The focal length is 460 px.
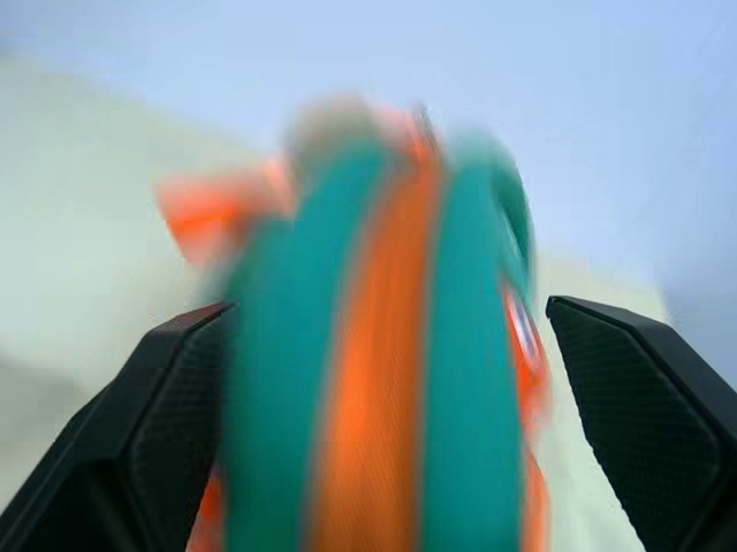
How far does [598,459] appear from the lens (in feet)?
0.279

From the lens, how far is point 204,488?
0.258 feet

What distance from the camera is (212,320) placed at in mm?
83

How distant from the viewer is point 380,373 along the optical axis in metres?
0.076

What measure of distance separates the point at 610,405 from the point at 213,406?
7.1 cm

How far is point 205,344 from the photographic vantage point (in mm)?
80

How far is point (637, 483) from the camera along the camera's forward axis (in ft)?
0.241

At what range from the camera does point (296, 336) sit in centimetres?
8.1

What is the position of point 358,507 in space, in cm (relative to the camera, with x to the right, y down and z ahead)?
(-0.1, 3.4, 6.6)

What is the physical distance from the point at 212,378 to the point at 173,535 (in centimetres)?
2.5

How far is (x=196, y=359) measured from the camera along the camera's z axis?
0.250 ft

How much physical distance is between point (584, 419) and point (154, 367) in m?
0.081

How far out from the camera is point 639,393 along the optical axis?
0.072 metres

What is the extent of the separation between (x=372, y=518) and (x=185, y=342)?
0.132 feet

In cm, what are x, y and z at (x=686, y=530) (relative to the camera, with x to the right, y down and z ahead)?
(4.6, 3.6, 6.3)

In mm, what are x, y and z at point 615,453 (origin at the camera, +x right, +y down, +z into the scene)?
(44, 31, 79)

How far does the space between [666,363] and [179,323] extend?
3.20 inches
